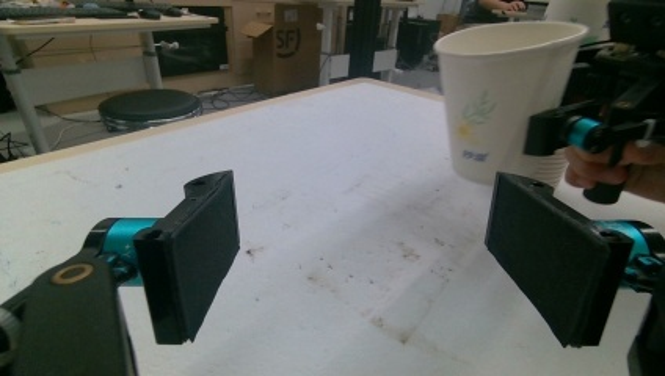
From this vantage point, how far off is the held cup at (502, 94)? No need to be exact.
177 millimeters

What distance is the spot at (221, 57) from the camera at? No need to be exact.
2623 millimeters

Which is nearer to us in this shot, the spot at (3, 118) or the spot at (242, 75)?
The spot at (3, 118)

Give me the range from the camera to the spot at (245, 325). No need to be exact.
192 millimeters

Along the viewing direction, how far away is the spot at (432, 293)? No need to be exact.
223 millimeters

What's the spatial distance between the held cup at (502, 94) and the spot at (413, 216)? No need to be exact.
142 millimeters

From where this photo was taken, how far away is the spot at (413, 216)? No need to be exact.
297 millimeters

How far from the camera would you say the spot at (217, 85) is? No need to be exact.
2675 millimeters

